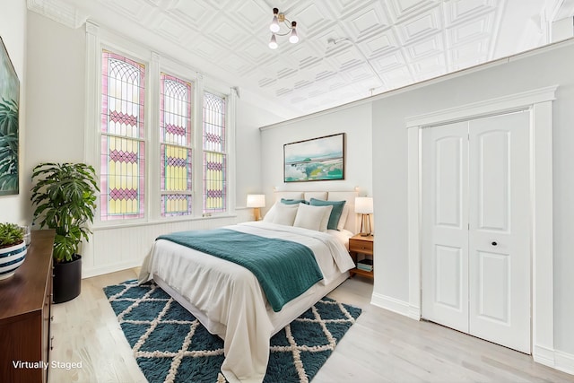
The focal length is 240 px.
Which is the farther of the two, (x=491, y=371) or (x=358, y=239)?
(x=358, y=239)

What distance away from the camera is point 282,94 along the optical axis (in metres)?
4.99

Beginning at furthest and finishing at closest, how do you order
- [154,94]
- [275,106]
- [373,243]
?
[275,106]
[154,94]
[373,243]

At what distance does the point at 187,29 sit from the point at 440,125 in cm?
330

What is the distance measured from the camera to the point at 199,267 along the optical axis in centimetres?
207

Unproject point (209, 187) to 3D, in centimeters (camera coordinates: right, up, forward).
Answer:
(-150, 7, 457)

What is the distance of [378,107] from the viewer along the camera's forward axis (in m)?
2.54

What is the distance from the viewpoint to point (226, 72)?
13.8 ft

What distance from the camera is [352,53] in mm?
3564

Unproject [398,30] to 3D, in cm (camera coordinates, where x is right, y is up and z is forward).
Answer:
(144, 207, 305)

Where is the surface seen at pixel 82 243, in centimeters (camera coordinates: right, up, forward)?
(-264, -67, 305)

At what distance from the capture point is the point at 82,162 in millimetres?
3100

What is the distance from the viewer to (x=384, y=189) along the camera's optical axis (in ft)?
8.25

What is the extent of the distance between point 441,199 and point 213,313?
2211mm

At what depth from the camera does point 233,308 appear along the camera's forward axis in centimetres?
166

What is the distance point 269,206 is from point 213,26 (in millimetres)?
3370

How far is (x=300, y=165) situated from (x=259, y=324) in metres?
3.38

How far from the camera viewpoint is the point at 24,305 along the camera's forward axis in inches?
31.2

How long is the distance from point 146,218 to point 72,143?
4.41ft

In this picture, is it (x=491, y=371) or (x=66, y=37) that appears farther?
(x=66, y=37)

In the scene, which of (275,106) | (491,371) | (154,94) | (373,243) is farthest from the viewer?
(275,106)

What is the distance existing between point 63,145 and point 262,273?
305cm

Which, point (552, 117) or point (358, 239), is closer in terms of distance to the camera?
point (552, 117)
